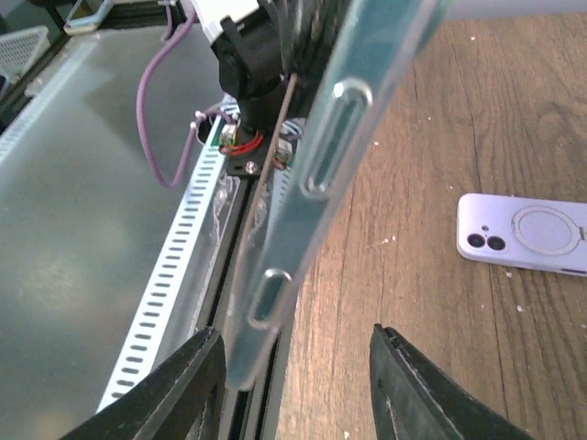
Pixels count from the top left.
[request] How far ahead of the fingertips is the phone at 520,233, measured along the gripper's pointing direction?
[reply] 9.2 inches
[request] State the lateral offset of the phone at 520,233 with respect to the gripper tips.
[reply] 8.5 inches right
